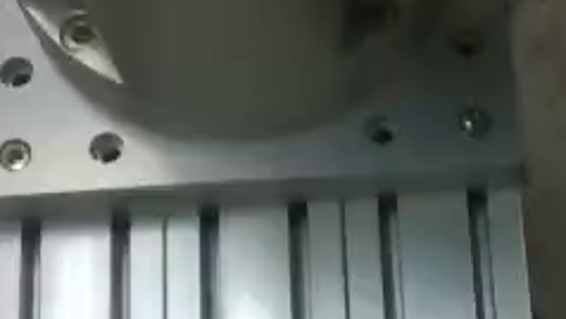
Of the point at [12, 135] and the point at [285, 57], the point at [12, 135] is lower.
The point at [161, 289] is 0.0 cm above the table.
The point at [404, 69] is 2.4 cm above the table.
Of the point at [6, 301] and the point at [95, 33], the point at [95, 33] is higher.
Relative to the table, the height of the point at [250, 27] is 7.9 cm.
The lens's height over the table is 44.7 cm.
